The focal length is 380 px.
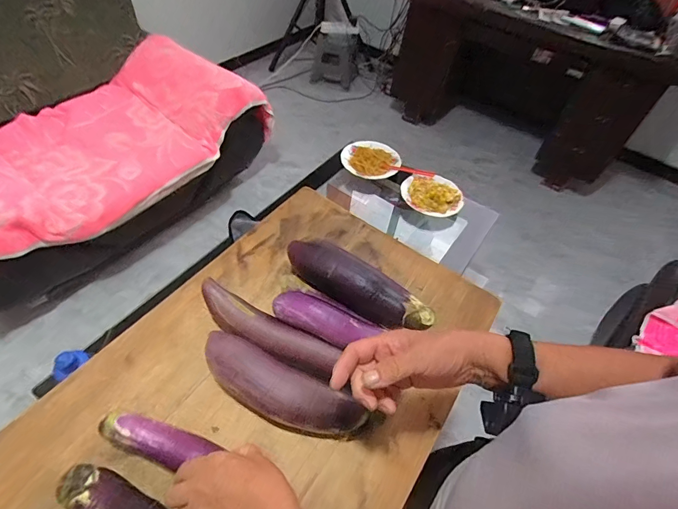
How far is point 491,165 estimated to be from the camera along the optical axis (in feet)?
7.404

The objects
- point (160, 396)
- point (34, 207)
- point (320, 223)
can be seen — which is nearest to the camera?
point (160, 396)

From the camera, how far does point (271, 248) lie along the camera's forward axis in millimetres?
649

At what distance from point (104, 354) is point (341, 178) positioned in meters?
0.945

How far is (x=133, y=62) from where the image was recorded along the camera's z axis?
152.9 cm

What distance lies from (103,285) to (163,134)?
60.3 centimetres

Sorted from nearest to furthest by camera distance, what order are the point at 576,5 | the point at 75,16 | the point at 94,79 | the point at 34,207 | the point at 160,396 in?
the point at 160,396 → the point at 34,207 → the point at 75,16 → the point at 94,79 → the point at 576,5

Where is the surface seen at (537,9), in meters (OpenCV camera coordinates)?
(0.942, -1.162, 1.796)

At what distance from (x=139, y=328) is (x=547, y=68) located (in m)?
2.340

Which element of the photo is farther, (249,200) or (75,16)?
(249,200)

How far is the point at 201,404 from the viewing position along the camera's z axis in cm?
49.5

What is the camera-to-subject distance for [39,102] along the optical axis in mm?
1380

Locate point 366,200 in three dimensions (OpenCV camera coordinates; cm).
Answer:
(9.3, -18.7, 130.4)

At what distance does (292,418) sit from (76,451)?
257 mm

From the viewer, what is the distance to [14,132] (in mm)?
1294

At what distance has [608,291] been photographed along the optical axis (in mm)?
1640

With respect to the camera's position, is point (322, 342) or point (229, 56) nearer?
point (322, 342)

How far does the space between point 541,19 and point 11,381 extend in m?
2.597

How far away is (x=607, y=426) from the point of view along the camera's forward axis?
246 mm

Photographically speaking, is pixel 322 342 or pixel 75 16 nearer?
pixel 322 342

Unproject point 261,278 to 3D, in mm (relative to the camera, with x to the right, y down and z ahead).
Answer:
(-125, 39, 614)

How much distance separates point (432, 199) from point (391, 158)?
0.229 m

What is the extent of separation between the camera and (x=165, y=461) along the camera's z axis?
1.396 ft
